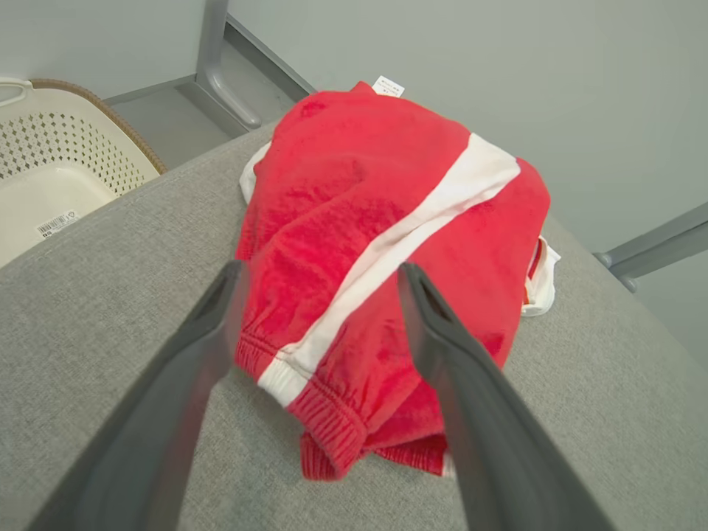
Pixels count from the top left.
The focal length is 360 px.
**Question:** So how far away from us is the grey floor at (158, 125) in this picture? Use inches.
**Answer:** 24.3in.

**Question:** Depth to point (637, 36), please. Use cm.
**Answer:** 51.4cm.

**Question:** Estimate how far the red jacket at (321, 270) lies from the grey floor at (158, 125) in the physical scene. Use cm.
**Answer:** 62.7cm.

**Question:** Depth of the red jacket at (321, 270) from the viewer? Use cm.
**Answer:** 16.3cm.

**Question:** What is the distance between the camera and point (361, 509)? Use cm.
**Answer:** 18.7cm.

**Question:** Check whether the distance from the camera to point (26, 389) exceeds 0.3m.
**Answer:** No.

